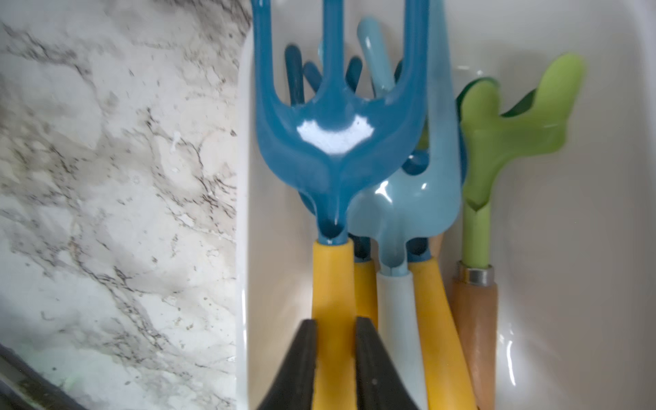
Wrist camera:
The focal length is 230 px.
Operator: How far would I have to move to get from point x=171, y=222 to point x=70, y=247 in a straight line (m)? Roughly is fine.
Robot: Approximately 0.09 m
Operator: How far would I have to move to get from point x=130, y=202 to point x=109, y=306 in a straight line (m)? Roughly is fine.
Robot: Approximately 0.08 m
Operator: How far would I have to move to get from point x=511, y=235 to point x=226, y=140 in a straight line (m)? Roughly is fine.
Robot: Approximately 0.20 m
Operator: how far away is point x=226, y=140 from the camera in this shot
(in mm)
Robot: Approximately 169 mm
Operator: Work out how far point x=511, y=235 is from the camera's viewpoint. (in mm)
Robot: Approximately 147 mm
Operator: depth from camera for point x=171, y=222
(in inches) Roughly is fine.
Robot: Approximately 7 in
